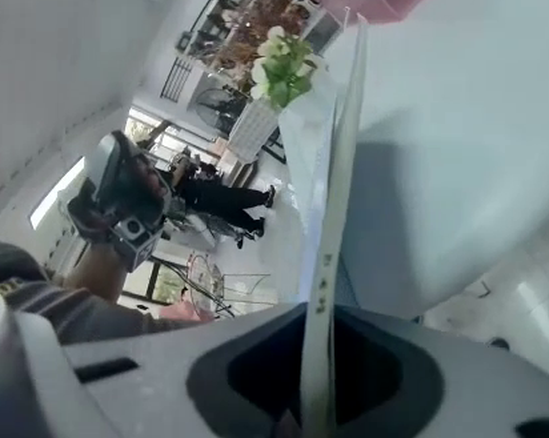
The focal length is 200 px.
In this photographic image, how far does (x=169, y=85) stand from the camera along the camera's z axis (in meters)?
7.261

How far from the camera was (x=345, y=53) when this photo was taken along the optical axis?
0.361 m

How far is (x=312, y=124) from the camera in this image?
14.18 inches

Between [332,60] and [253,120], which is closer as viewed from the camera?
[332,60]

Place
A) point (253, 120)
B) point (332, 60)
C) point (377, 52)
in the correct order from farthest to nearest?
point (253, 120)
point (332, 60)
point (377, 52)

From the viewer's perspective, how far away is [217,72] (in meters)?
2.543

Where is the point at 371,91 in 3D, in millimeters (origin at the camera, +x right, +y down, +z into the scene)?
(124, -177, 223)

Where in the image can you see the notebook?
[339,188]

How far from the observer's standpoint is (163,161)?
20.004 ft

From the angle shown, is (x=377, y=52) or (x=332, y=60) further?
(x=332, y=60)

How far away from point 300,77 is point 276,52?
53 millimetres

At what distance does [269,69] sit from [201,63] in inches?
124.19

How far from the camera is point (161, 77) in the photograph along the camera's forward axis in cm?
691.2

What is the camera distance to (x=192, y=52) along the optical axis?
2.327 m

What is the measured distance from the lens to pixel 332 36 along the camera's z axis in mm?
2541

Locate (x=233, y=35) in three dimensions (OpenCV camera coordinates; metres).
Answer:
(-0.685, -2.416, 2.167)

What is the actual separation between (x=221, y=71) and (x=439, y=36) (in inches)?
125.62

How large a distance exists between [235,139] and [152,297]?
3.243 meters
